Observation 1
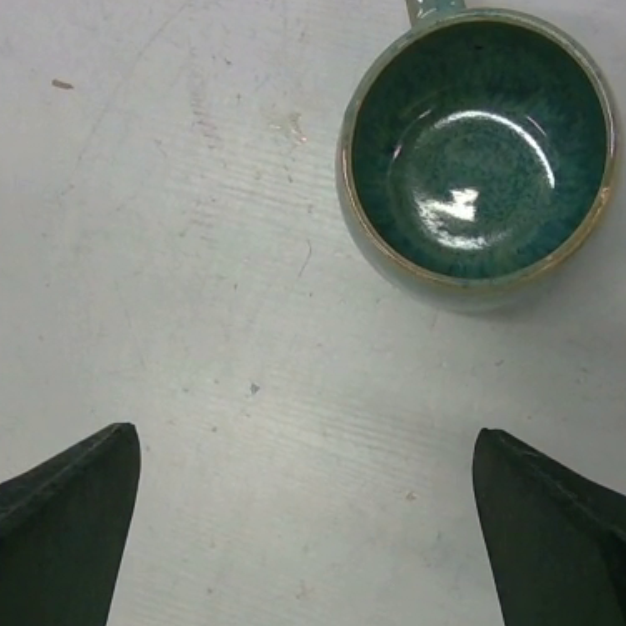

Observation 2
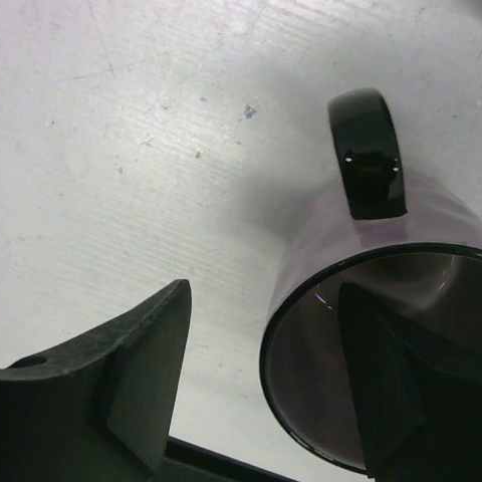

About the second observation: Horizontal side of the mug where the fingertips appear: left
